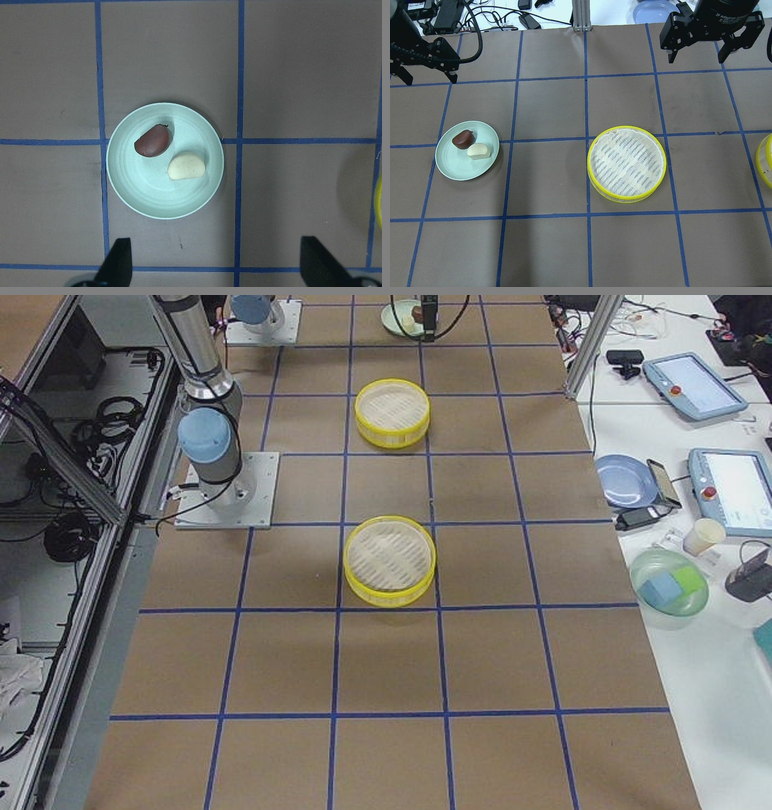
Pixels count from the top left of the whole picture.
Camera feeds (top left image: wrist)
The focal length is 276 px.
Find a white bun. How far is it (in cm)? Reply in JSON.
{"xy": [186, 166], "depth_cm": 45.1}
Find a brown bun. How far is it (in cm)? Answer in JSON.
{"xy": [153, 141], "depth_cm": 44.7}
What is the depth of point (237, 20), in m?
0.47
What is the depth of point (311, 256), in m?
0.13
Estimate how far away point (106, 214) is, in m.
0.51
